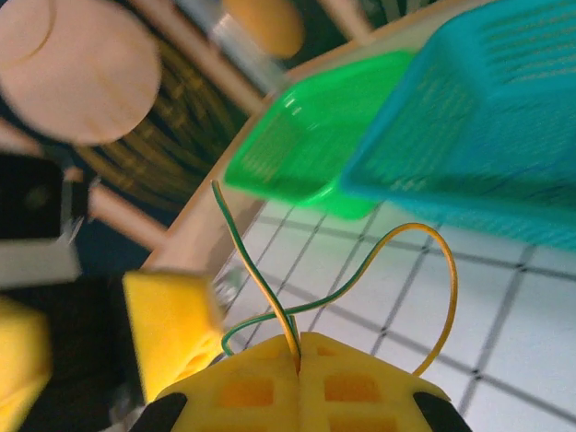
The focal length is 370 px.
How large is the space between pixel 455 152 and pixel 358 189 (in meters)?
0.16

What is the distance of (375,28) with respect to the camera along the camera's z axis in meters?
0.56

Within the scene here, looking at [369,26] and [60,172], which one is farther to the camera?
[369,26]

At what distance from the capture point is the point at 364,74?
22.41 inches

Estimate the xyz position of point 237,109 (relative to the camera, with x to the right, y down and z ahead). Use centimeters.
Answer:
(-10.9, -22.9, 78.3)

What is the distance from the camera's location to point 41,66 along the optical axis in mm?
596

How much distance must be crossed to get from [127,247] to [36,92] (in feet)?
0.98

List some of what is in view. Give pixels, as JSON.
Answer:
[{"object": "thin yellow-green wire", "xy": [452, 272]}]

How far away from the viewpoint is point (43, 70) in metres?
0.60

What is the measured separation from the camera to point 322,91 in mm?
682

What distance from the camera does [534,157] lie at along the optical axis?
36.6cm

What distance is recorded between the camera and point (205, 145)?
0.75m

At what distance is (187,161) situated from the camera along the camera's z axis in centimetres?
73.7

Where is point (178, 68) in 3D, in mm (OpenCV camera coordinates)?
(-214, -288, 711)

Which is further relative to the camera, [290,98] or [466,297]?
[290,98]

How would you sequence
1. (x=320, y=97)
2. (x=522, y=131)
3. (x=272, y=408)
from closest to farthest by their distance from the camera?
(x=272, y=408) < (x=522, y=131) < (x=320, y=97)

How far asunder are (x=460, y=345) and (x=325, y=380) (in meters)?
0.29

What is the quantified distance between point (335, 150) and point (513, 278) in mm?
402
